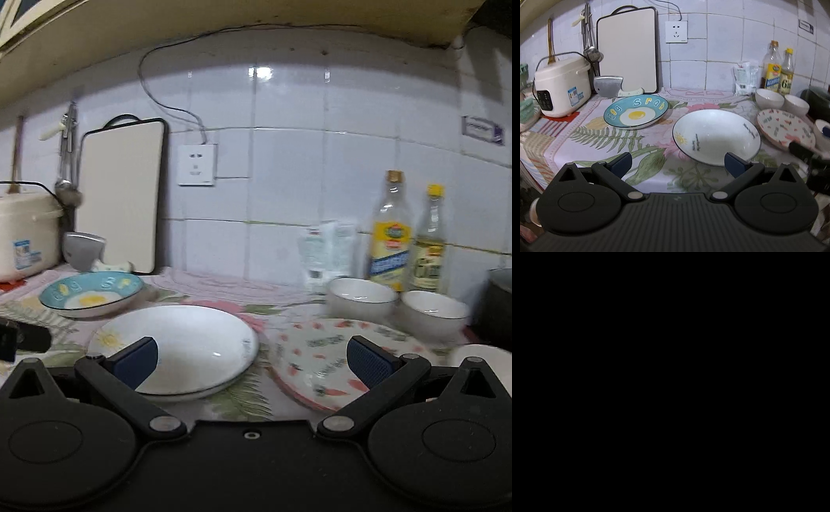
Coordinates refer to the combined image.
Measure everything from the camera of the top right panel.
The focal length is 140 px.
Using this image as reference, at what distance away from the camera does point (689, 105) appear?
48.7 centimetres

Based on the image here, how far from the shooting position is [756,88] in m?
0.574

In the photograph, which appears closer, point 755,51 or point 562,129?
point 562,129

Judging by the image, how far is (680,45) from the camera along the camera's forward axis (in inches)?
20.77

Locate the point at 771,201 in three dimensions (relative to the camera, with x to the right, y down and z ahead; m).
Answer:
(0.044, 0.037, 0.047)

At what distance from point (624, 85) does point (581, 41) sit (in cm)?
34.6

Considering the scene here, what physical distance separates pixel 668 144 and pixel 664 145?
0.010 metres

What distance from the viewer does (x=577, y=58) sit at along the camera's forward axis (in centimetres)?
45.0

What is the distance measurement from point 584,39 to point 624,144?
545 mm

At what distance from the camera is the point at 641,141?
34.1 centimetres

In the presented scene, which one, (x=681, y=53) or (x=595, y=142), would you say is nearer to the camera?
(x=595, y=142)

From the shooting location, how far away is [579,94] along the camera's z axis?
48.2cm

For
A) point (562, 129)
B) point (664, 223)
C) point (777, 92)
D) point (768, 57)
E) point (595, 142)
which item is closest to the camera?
point (664, 223)

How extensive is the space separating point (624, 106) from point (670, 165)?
0.949 ft

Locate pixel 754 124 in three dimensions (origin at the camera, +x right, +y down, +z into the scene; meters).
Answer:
(0.235, 0.013, 0.386)

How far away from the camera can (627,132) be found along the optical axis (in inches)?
14.70

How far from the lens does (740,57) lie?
524 millimetres
